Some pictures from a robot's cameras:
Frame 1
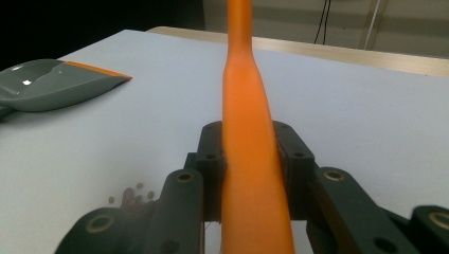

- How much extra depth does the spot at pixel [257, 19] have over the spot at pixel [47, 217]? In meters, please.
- Around 1.241 meters, I think.
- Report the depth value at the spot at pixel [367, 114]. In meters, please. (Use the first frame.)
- 0.235 meters from the camera.
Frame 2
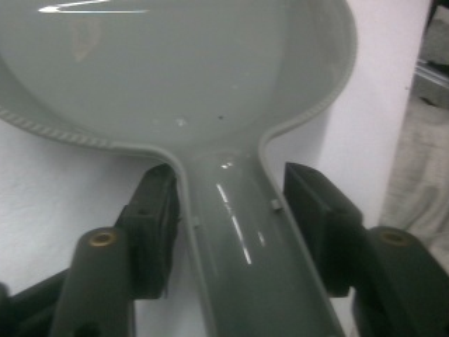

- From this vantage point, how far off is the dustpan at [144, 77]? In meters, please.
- Its depth is about 0.145 meters.
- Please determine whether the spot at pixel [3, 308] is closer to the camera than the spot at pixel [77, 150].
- yep
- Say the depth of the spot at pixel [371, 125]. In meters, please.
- I'd estimate 0.170 meters.
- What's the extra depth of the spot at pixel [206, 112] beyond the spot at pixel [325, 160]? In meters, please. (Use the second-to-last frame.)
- Approximately 0.070 meters.
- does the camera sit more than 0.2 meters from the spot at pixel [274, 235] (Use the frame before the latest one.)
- nope
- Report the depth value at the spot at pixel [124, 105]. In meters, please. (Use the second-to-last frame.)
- It's about 0.299 meters away.
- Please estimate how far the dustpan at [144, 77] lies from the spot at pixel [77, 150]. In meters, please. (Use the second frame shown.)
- 0.048 meters
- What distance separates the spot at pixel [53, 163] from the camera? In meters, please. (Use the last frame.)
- About 0.124 meters from the camera.
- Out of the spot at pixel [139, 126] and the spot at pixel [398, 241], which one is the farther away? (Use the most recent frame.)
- The spot at pixel [139, 126] is further.
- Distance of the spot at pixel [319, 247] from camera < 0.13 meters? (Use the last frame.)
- yep
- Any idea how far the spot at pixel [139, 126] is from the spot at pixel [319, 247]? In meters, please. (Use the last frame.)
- About 0.089 meters.
